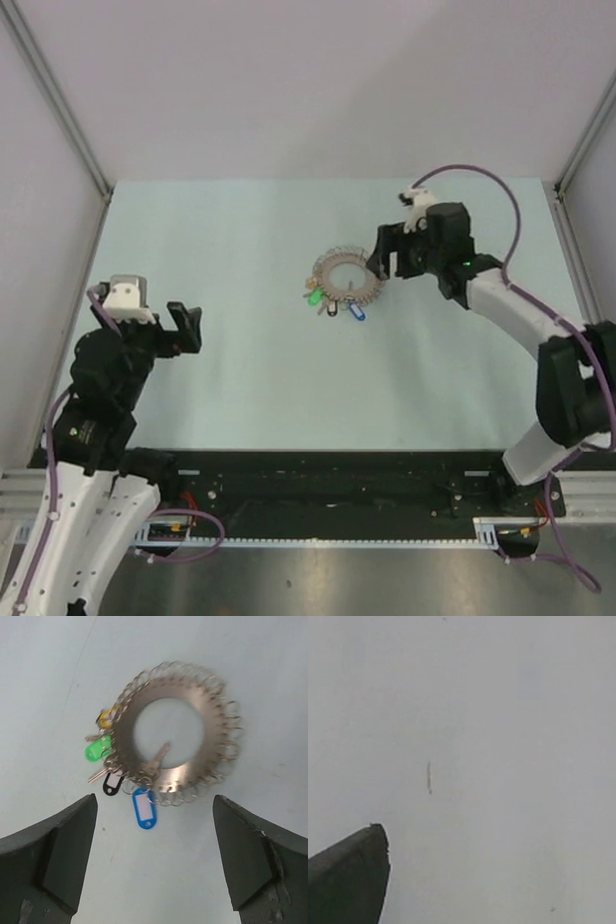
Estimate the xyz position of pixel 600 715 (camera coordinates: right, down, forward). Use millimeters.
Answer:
(103, -41, 452)

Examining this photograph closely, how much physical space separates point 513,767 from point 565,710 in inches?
2.48

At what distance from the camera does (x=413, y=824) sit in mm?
413

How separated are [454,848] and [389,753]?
0.276 ft

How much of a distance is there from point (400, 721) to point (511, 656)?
0.10 meters

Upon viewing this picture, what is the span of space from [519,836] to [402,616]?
0.21 m

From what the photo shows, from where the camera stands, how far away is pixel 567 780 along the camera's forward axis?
426 mm

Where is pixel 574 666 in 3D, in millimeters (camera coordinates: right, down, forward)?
(87, -81, 475)

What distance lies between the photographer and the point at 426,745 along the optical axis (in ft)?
1.45

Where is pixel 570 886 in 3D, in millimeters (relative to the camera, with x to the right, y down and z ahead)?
(69, 74, 389)

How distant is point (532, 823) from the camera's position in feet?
1.35

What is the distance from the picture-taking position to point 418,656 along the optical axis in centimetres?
48.2

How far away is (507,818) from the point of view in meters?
0.41

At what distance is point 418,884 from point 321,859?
0.27 metres

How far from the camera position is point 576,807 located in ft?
1.36

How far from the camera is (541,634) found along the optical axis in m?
0.49

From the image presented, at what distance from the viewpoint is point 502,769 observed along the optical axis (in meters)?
0.43
